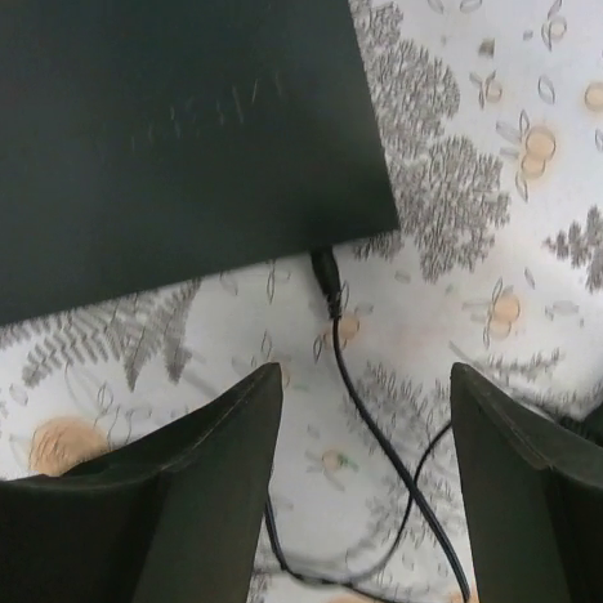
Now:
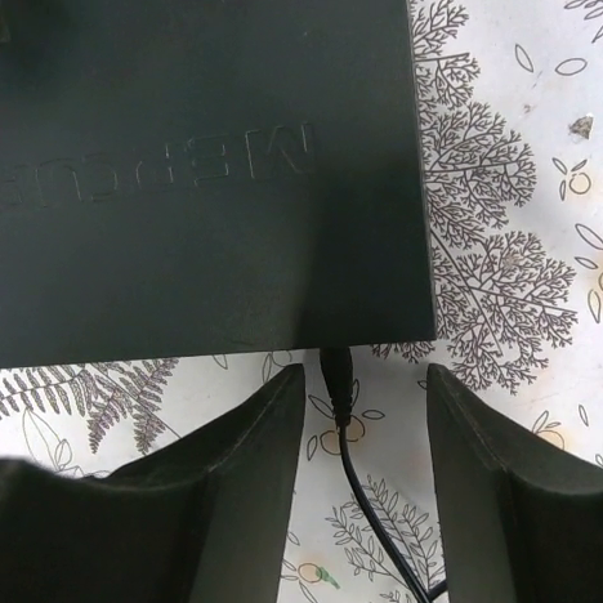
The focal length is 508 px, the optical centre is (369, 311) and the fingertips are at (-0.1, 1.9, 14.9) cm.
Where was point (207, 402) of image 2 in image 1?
[225, 327]
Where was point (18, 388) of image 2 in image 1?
[58, 346]
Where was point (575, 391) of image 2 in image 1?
[519, 259]
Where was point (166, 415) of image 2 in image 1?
[191, 345]
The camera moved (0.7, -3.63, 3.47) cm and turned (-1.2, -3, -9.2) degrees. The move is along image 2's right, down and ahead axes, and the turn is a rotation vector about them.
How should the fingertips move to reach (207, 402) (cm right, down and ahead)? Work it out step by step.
Same point in image 1: (225, 327)
Lens distortion: small
Corrected for the turn = (225, 327) rotated by (1.2, 3, 9.2) degrees = (253, 295)
Parallax in y = 295 − 402 = -107 px
Pixels from centre = 295 − 311 = -16 px
Depth = (focal length × move down − pixels from centre × move ahead) / parallax = (508 × (-3.63) − (-16) × 3.47) / (-107) = (-1844.04 − (-55.52)) / (-107) = -1788.52 / (-107) = 16.7 cm
Right of the camera = (x − centre x) × depth / focal length = (207 − 369) × 16.7 / 508 = -5.3 cm
Down from the camera = (y − centre y) × depth / focal length = (402 − 311) × 16.7 / 508 = 3.0 cm
Offset = (right, down, depth) − fingertips = (-5.3, 3.0, 16.7) − (-0.1, 1.9, 14.9) = (-5.2, 1.1, 1.8) cm
Is that point where the fingertips would close? no
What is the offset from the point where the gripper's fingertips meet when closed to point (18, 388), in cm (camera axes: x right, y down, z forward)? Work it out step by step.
Same point in image 1: (58, 346)
Lens distortion: small
Corrected for the turn = (58, 346) rotated by (1.2, 3, 9.2) degrees = (93, 288)
Parallax in y = 288 − 388 = -100 px
Pixels from centre = 288 − 311 = -23 px
Depth = (focal length × move down − pixels from centre × move ahead) / parallax = (508 × (-3.63) − (-23) × 3.47) / (-100) = (-1844.04 − (-79.81)) / (-100) = -1764.23 / (-100) = 17.6 cm
Right of the camera = (x − centre x) × depth / focal length = (18 − 369) × 17.6 / 508 = -12.2 cm
Down from the camera = (y − centre y) × depth / focal length = (388 − 311) × 17.6 / 508 = 2.7 cm
Offset = (right, down, depth) − fingertips = (-12.2, 2.7, 17.6) − (-0.1, 1.9, 14.9) = (-12.1, 0.8, 2.7) cm
Is that point where the fingertips would close? no
